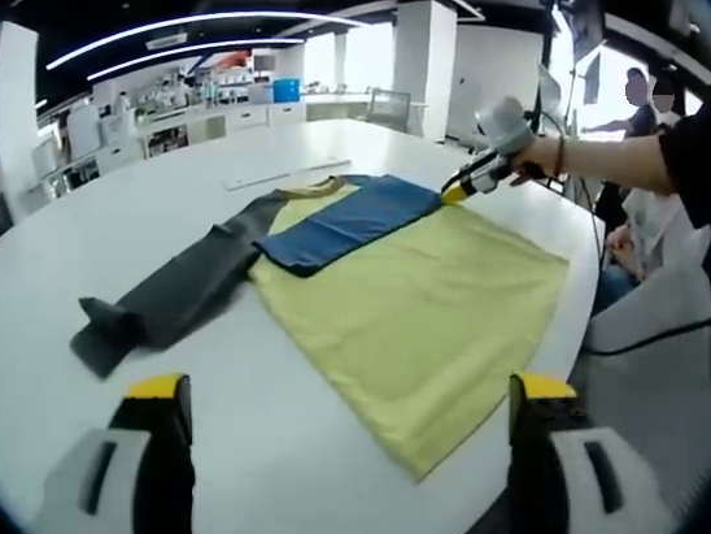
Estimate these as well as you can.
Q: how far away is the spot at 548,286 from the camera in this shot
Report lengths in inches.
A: 11.6 in.
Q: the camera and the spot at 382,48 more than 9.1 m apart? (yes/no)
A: No.
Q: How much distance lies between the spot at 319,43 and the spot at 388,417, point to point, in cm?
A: 699.9 cm.
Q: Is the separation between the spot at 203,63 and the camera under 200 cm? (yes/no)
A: No.
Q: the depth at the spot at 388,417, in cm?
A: 17.1 cm.
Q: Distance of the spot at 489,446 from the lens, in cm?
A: 15.1 cm.
